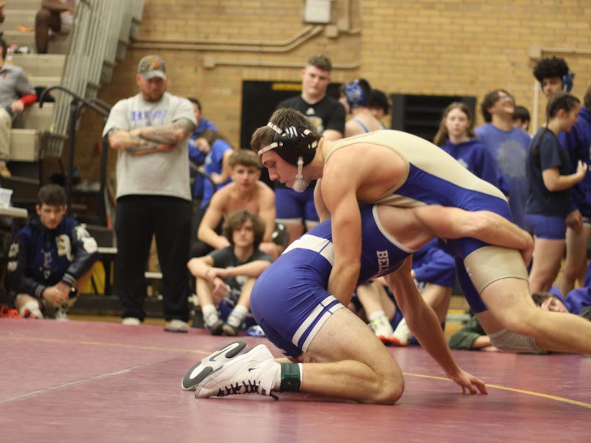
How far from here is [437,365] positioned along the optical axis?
6032 mm

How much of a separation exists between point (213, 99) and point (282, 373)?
38.8 ft

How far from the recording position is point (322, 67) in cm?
832

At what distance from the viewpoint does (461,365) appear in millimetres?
6237

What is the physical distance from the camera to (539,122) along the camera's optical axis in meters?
14.5

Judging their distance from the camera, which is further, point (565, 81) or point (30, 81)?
point (30, 81)

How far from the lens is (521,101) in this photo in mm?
14710

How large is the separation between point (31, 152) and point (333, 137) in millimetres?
5350

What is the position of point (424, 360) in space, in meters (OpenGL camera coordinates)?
(0.73, -0.79, -6.34)

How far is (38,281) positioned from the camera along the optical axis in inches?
357

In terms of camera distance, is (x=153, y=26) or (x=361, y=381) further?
(x=153, y=26)

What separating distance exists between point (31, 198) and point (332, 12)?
5.51 m

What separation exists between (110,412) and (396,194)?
1.41 meters

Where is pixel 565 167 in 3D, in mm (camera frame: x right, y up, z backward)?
(1910, 380, -7860)

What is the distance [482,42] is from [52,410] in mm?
12019

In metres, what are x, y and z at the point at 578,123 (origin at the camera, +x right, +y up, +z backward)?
(2.06, 0.71, -8.07)

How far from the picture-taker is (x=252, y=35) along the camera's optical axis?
1566 cm

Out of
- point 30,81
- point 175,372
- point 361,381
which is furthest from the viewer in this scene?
point 30,81

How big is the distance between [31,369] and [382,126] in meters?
4.43

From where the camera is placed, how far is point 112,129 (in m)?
8.31

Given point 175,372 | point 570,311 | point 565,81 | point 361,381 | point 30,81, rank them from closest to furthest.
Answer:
point 361,381 < point 175,372 < point 570,311 < point 565,81 < point 30,81

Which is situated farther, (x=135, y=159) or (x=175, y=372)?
(x=135, y=159)

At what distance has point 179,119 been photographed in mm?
8198
